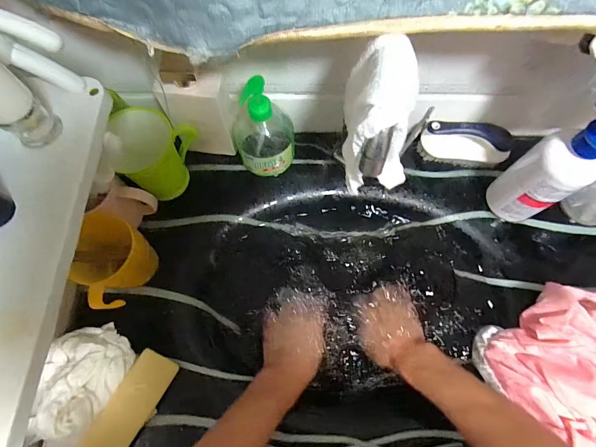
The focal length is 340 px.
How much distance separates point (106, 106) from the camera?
336 mm

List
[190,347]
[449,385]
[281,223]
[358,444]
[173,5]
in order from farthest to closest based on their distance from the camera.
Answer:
[281,223] > [190,347] > [358,444] > [449,385] > [173,5]

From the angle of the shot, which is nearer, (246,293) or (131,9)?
(131,9)

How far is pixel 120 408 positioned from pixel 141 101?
0.419 m

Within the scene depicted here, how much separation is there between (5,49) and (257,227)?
13.64 inches

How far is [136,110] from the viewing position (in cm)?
46.8

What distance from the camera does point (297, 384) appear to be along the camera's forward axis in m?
0.431

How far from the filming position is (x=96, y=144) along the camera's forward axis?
0.318 m

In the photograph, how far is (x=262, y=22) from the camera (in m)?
0.297

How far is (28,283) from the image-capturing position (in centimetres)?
26.2

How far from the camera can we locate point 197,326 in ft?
1.640

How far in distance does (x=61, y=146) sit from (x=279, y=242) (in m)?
0.308

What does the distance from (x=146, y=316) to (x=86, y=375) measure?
0.305ft

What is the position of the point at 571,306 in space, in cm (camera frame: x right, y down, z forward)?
(32.8, 9.9, 41.2)

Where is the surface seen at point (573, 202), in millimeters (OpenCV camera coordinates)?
(403, -31, 502)

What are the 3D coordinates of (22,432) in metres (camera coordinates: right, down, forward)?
(-0.191, 0.145, 0.238)

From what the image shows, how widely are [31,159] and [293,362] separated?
35.8 centimetres

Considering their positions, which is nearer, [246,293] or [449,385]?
[449,385]

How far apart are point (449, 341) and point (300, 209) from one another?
0.946ft

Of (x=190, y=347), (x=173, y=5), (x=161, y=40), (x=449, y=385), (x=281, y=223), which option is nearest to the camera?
(x=173, y=5)

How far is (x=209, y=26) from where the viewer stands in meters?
0.292

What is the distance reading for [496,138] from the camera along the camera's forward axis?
1.673 feet
